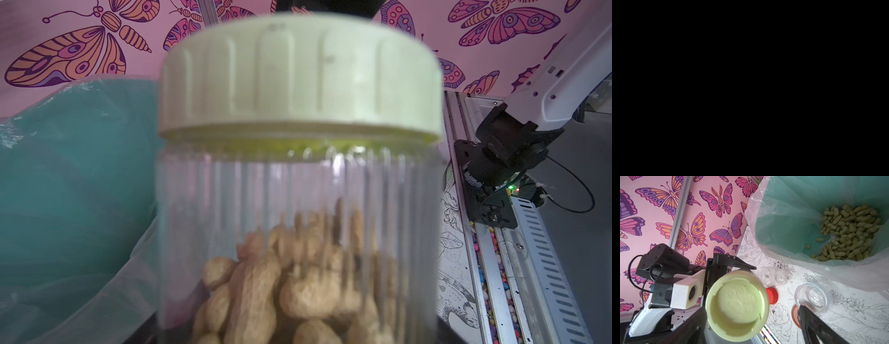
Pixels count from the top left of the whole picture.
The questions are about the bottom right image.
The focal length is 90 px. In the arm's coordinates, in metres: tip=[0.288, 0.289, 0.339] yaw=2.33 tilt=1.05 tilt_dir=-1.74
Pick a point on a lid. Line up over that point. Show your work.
Lid: at (737, 306)
Where the gripper would land: (767, 309)
Offset right in the image ~ -0.031 m
Offset up in the image ~ 0.002 m
Image right, in the arm's axes = (cos(yaw), sin(yaw)) = (cos(2.33), sin(2.33)) = (-0.688, 0.725)
Image up, in the arm's axes = (-sin(yaw), cos(yaw)) = (-0.725, -0.688)
Move = offset right * image right + offset up * image up = -0.031 * (-0.688, 0.725) + 0.002 * (-0.725, -0.688) = (0.020, -0.024) m
Goal = tip + move = (0.288, 0.289) + (0.020, -0.024) = (0.308, 0.265) m
Distance to move = sqrt(0.020**2 + (-0.024)**2) = 0.031 m
Lined up already (within 0.02 m)? 0.031 >= 0.02, so no
